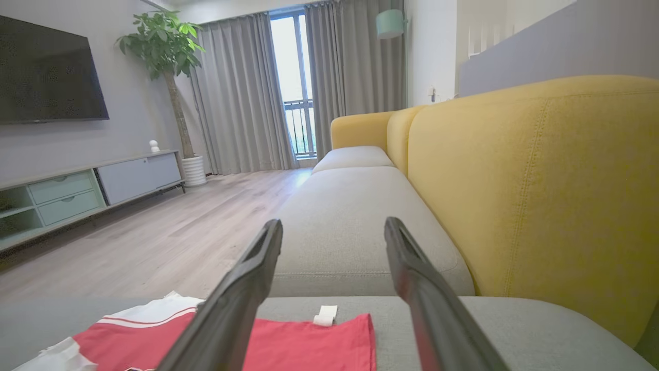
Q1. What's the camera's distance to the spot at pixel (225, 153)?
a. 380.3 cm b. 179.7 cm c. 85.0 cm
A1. a. 380.3 cm

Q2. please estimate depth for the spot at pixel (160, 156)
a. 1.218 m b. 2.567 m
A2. b. 2.567 m

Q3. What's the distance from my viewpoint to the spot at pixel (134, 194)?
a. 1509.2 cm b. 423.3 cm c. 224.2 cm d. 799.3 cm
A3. c. 224.2 cm

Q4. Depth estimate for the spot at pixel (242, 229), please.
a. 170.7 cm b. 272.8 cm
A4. a. 170.7 cm

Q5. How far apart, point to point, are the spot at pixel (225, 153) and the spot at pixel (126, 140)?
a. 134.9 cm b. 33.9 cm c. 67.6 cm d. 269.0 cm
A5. a. 134.9 cm

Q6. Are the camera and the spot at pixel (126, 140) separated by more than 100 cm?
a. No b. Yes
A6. b. Yes

